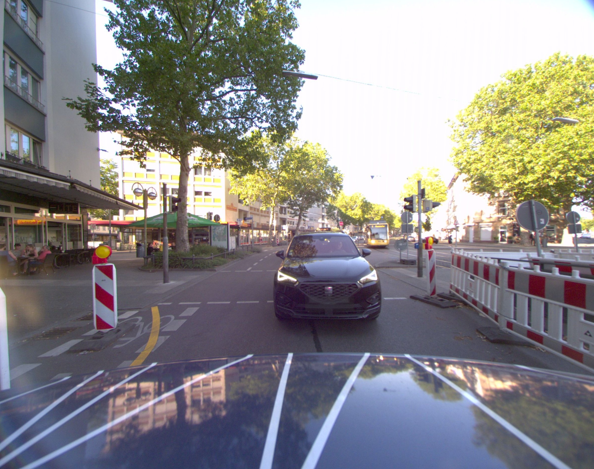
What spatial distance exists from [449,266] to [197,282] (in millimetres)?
7704

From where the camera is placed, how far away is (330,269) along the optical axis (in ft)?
13.2

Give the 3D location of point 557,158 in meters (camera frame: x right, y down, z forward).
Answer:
(25.22, -7.34, 22.98)

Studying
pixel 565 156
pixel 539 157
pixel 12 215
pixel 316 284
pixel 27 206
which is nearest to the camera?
pixel 316 284

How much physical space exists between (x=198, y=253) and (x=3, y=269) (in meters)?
6.54

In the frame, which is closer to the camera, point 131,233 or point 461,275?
point 461,275

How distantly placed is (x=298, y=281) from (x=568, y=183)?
39877 millimetres

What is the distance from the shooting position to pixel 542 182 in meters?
26.9

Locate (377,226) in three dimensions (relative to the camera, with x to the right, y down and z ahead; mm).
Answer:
(9597, -981, 27636)

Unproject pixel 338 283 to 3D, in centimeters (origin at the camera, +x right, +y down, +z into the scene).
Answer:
(61, 73, 338)

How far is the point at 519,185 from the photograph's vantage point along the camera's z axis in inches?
1049

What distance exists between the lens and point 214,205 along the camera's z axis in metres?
31.6

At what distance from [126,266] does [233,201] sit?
2308cm

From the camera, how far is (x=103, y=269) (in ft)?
36.5

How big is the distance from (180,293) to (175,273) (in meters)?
3.66

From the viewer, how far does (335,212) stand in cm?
7951

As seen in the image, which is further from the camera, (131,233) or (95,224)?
(131,233)

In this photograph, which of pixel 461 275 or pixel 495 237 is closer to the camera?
pixel 461 275

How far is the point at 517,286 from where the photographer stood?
3040 mm

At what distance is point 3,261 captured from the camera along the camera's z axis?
7.60m

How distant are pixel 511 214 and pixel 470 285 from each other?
4755 cm

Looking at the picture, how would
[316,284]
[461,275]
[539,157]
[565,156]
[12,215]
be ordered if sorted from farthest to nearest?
[539,157] > [565,156] > [12,215] > [461,275] > [316,284]

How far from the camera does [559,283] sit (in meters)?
2.53
